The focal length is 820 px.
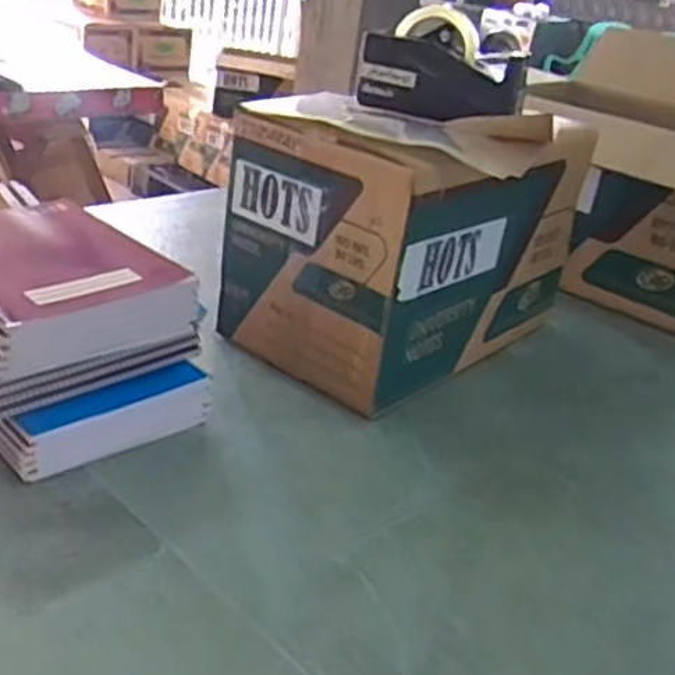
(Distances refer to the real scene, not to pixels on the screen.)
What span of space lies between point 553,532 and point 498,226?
1.164 feet

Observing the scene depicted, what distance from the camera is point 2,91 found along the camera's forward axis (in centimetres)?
221.9

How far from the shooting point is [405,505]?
2.631 ft

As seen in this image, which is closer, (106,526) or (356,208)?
(106,526)

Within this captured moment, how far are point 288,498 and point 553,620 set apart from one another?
0.831ft

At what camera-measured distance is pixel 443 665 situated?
651 mm

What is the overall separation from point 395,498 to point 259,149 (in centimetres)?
42.0

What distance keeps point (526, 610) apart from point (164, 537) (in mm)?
312

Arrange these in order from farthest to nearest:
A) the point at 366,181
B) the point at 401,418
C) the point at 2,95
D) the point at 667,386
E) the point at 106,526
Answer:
the point at 2,95, the point at 667,386, the point at 401,418, the point at 366,181, the point at 106,526

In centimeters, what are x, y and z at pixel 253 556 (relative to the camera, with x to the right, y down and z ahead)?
(-7.2, 18.8, 72.1)

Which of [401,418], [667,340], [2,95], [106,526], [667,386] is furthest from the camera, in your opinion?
[2,95]

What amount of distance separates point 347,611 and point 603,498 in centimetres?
32.9

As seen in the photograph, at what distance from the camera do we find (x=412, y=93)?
1.011 m

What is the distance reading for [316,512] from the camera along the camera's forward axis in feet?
2.547

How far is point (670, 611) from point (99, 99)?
2.164 metres

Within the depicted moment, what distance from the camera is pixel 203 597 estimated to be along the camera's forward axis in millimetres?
674

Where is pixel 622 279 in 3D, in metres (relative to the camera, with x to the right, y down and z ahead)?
(0.441, -0.091, 1.286)

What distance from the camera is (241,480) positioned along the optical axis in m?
0.807

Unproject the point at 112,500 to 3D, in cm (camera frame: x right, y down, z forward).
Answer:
(-20.6, 14.8, 75.4)

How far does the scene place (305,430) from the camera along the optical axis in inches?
35.40

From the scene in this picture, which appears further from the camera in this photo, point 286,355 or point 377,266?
point 286,355

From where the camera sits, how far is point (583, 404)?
41.45 inches

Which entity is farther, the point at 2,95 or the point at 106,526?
the point at 2,95
